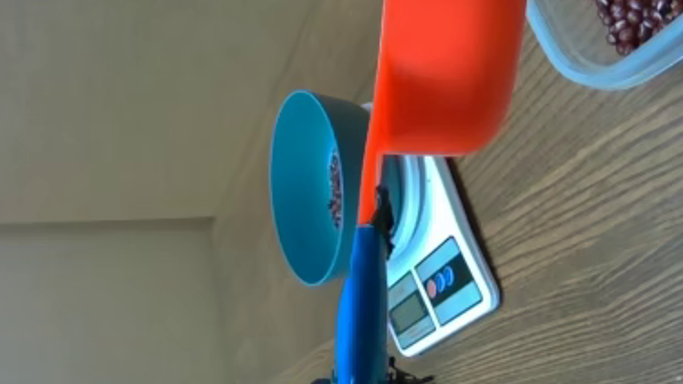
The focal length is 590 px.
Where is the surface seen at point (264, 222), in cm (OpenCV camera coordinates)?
(-12.1, 4.9, 94.6)

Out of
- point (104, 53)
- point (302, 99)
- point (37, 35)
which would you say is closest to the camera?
point (302, 99)

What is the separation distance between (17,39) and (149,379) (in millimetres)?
688

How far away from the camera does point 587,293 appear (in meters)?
0.359

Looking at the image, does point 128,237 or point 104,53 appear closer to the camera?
point 104,53

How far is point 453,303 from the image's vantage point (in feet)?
1.516

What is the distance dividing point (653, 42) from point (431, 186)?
25.4 cm

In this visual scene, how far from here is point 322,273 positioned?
518mm

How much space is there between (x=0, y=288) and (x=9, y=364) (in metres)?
0.139

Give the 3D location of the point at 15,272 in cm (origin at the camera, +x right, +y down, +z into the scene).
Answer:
(-60.0, 14.8, 111.9)

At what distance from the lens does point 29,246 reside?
114.7 cm

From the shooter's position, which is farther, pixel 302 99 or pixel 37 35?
pixel 37 35

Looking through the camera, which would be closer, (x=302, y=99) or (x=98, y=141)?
(x=302, y=99)

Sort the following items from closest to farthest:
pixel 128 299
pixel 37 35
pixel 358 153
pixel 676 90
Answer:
pixel 676 90 → pixel 358 153 → pixel 37 35 → pixel 128 299

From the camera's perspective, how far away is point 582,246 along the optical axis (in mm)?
362

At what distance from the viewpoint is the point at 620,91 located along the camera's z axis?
0.331 metres

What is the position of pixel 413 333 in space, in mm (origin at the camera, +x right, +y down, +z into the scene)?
(64, 126, 519)

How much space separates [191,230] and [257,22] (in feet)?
2.132

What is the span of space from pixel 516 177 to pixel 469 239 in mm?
61

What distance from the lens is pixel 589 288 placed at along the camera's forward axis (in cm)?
35.9

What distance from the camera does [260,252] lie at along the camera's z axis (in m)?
0.964

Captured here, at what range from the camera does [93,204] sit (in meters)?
1.098

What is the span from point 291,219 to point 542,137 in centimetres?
27.0
